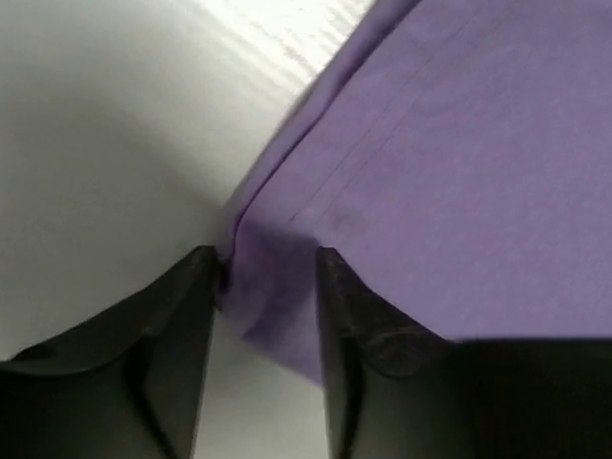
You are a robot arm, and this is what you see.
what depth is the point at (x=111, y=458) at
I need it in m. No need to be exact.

0.07 metres

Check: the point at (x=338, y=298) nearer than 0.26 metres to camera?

Yes

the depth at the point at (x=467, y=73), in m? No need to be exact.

0.14 metres

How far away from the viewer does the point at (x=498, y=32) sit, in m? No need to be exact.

0.14 metres

